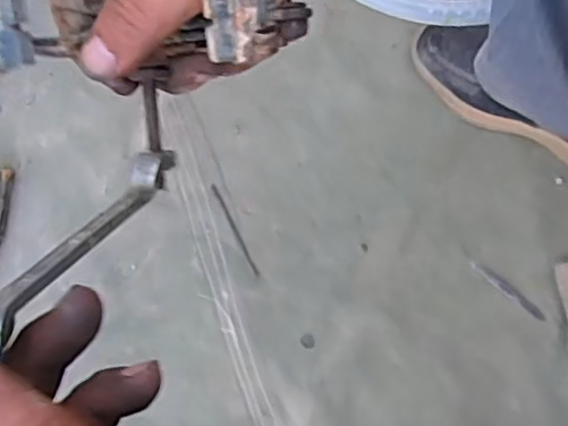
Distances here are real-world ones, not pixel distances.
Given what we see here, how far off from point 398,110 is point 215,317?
0.916 feet

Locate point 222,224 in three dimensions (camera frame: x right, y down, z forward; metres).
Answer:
(-0.061, 0.012, 0.729)

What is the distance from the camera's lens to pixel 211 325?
0.711 meters

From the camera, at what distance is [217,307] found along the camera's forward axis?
0.713 meters

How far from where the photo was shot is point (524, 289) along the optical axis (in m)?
0.745

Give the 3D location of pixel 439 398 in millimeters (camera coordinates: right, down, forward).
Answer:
(146, 176, 716)

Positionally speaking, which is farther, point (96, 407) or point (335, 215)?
point (335, 215)

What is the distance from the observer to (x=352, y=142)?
2.476 ft

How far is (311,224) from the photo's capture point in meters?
0.747

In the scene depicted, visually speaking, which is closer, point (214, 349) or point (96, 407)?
point (96, 407)

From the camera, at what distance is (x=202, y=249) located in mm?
721

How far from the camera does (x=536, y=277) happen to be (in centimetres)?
74.9

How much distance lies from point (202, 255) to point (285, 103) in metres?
0.173

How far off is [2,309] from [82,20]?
0.128m

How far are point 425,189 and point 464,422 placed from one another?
22.7cm

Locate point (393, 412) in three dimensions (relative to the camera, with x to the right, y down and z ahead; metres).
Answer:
(0.104, 0.191, 0.716)

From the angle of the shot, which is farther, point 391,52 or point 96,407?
point 391,52

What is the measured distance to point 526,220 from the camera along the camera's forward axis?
76.0 cm

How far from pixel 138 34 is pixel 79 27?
3.9 centimetres

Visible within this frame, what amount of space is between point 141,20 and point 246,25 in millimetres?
52

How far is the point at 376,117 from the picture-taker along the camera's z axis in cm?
75.8
